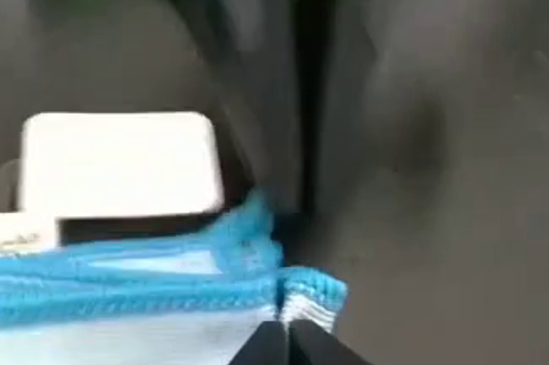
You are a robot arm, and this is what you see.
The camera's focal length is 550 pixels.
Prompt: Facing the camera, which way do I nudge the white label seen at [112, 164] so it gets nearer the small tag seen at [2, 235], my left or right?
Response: Right

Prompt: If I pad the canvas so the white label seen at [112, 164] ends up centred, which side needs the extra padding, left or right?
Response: Left

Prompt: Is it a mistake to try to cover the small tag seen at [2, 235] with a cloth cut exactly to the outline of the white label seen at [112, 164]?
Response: No

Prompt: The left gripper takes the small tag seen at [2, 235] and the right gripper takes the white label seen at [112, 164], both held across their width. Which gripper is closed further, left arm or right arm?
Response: Left arm

